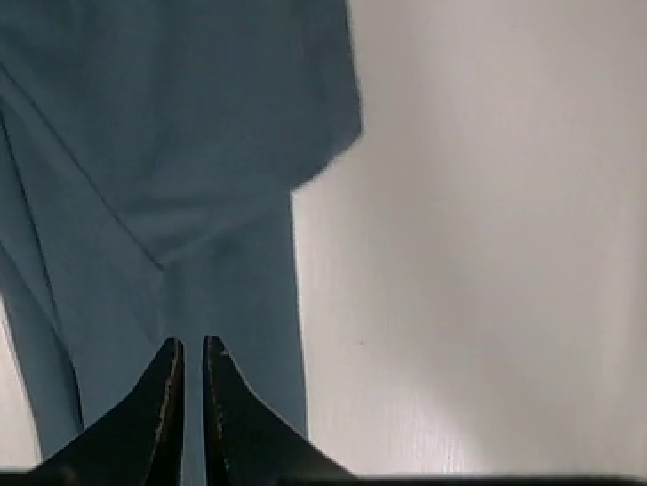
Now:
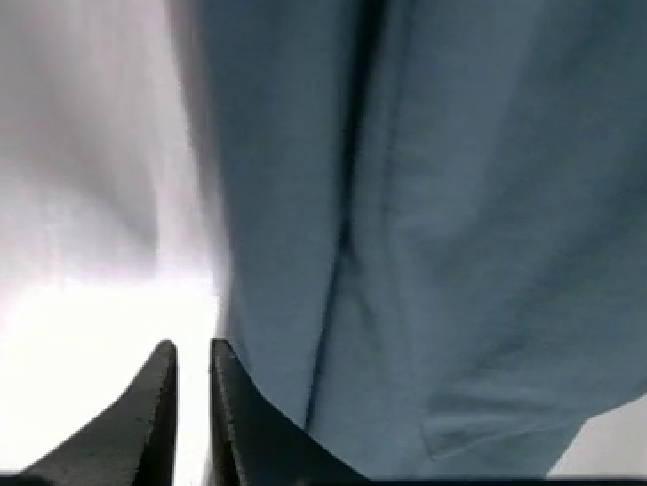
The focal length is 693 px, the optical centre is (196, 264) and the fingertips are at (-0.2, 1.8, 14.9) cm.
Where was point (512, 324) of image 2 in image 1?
[155, 121]
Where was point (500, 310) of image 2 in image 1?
[141, 111]
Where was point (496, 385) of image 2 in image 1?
[172, 182]
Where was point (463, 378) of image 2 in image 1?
[141, 180]
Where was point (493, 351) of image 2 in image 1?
[153, 150]
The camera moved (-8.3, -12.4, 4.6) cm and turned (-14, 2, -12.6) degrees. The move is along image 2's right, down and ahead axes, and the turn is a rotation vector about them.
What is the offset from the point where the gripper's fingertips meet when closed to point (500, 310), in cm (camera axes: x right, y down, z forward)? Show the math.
Match in image 1: (141, 111)
Lens distortion: small
With the camera's turn undone = (141, 111) rotated by (14, -2, 12.6) degrees = (168, -92)
Parallax in y = -92 - 310 = -402 px
Pixels from centre = -92 - 264 = -356 px
Depth = (focal length * move down - pixels from centre * move ahead) / parallax = (693 * (-12.4) - (-356) * 4.6) / (-402) = (-8593.2 - (-1637.6)) / (-402) = -6955.6 / (-402) = 17.3 cm
Right of the camera = (x - centre x) * depth / focal length = (500 - 196) * 17.3 / 693 = 7.6 cm
Down from the camera = (y - centre y) * depth / focal length = (310 - 264) * 17.3 / 693 = 1.1 cm
From the fingertips = (right, down, depth) - fingertips = (7.6, 1.1, 17.3) - (-0.2, 1.8, 14.9) = (7.8, -0.7, 2.4) cm
Is that point where the fingertips would close? no
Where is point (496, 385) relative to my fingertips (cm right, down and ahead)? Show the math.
Match in image 1: (172, 182)
Lens distortion: small
With the camera's turn undone = (172, 182) rotated by (14, -2, 12.6) degrees = (185, -4)
Parallax in y = -4 - 385 = -389 px
Pixels from centre = -4 - 264 = -268 px
Depth = (focal length * move down - pixels from centre * move ahead) / parallax = (693 * (-12.4) - (-268) * 4.6) / (-389) = (-8593.2 - (-1232.8)) / (-389) = -7360.4 / (-389) = 18.9 cm
Right of the camera = (x - centre x) * depth / focal length = (496 - 196) * 18.9 / 693 = 8.2 cm
Down from the camera = (y - centre y) * depth / focal length = (385 - 264) * 18.9 / 693 = 3.3 cm
From the fingertips = (right, down, depth) - fingertips = (8.2, 3.3, 18.9) - (-0.2, 1.8, 14.9) = (8.4, 1.5, 4.0) cm
Is that point where the fingertips would close? no
